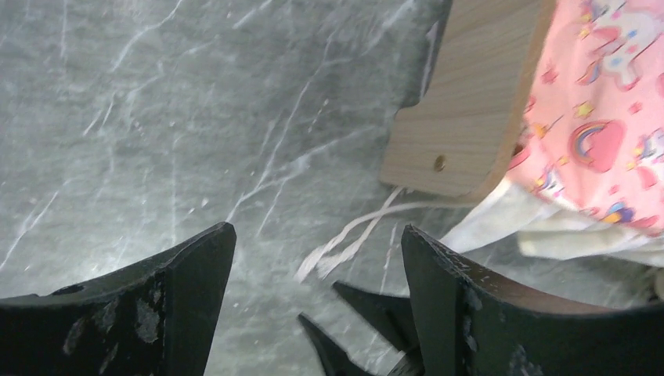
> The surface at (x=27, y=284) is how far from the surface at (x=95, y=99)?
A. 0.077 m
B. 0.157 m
B
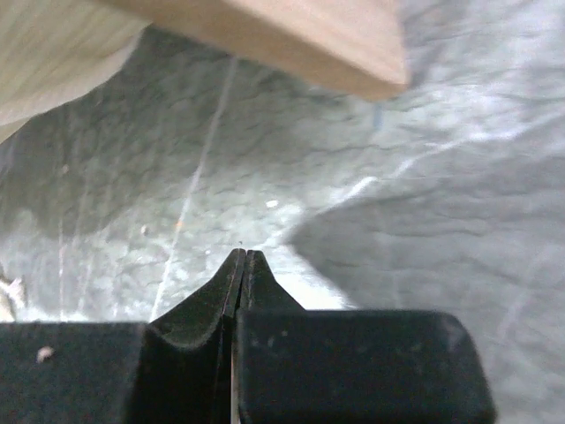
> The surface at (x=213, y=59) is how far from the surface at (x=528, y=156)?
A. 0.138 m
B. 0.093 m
A
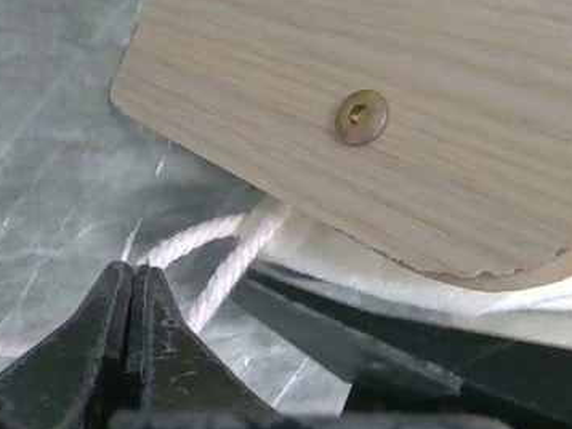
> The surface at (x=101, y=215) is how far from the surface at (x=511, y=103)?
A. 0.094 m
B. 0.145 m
B
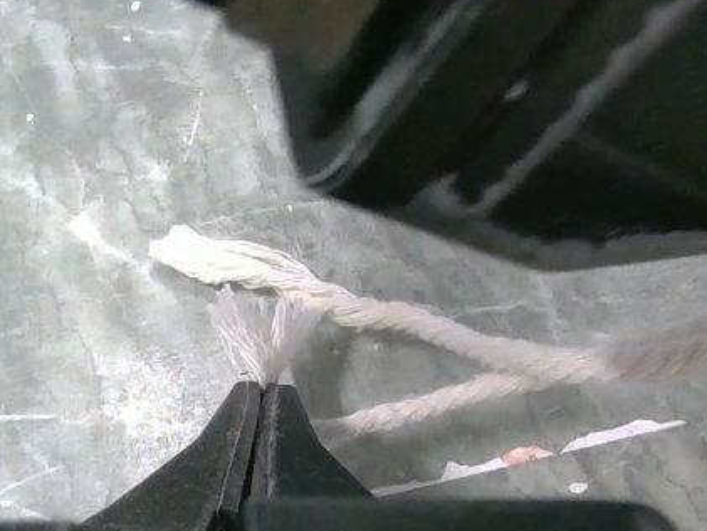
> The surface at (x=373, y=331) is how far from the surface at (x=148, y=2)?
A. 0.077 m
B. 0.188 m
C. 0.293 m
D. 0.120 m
D
